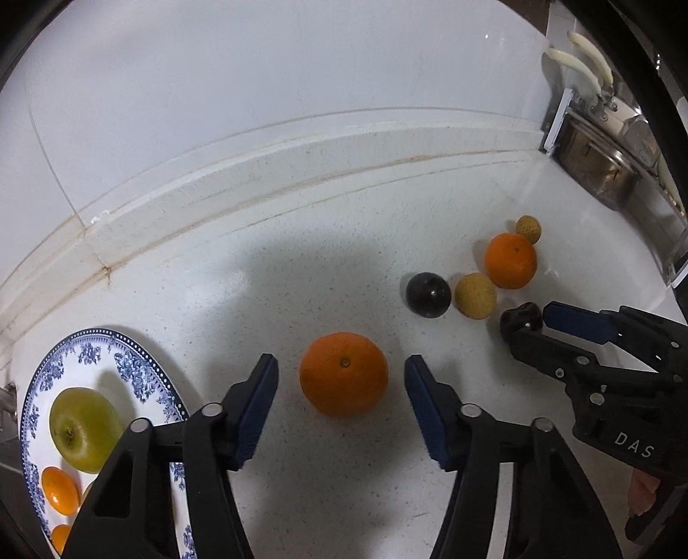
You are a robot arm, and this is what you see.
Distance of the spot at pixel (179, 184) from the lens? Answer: 6.7 inches
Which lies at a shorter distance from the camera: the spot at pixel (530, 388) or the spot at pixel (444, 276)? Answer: the spot at pixel (530, 388)
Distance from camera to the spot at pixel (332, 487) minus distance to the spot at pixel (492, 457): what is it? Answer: 2.0 inches
